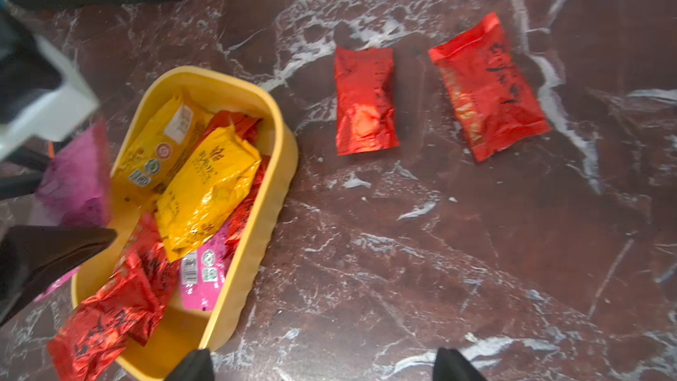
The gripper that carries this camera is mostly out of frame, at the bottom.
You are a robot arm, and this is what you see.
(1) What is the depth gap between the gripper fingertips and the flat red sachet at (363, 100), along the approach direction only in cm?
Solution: About 21.0 cm.
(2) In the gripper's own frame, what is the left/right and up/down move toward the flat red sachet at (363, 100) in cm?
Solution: You'd go 3.4 cm right and 2.7 cm up.
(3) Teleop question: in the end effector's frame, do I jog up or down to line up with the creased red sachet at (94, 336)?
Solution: You'd move down.
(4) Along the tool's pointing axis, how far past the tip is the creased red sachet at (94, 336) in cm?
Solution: Close to 10.6 cm.
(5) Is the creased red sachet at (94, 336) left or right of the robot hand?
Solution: Left, that's it.
